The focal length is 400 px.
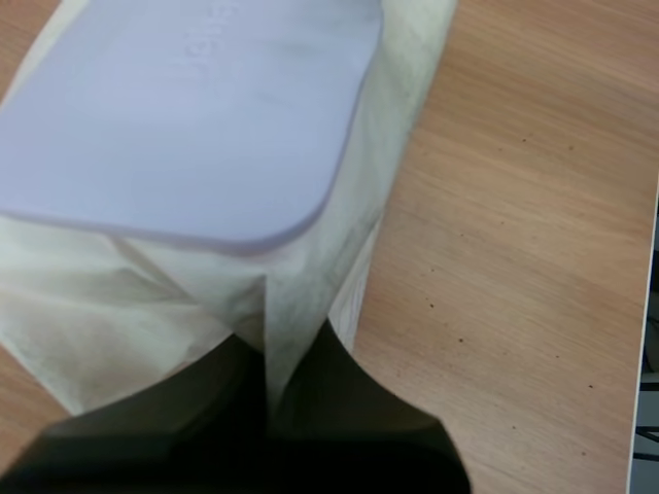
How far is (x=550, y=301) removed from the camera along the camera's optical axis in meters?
0.167

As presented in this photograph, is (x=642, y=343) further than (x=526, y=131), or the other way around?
(x=526, y=131)

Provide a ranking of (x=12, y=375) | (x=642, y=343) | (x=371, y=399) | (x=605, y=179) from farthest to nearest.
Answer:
1. (x=605, y=179)
2. (x=642, y=343)
3. (x=12, y=375)
4. (x=371, y=399)

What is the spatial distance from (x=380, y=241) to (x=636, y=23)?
0.770 ft

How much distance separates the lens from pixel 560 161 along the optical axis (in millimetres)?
198

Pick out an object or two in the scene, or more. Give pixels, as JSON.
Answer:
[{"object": "pack", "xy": [135, 298]}, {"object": "lid", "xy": [197, 114]}]

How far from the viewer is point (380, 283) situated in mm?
159

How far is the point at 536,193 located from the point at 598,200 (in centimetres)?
3.2

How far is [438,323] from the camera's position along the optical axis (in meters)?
0.156

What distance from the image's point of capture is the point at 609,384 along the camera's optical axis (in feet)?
0.510

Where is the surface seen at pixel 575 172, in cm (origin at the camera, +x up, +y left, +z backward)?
(3.6, -11.8, -19.6)

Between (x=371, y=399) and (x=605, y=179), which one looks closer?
(x=371, y=399)

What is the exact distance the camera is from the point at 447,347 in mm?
153

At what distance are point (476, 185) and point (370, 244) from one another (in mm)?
61

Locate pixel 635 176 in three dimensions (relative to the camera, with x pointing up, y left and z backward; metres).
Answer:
(0.035, -0.151, -0.200)

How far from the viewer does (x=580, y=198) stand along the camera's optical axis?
0.190 meters

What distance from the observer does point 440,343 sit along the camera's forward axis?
0.153 meters

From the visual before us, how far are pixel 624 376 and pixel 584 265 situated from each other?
0.155ft
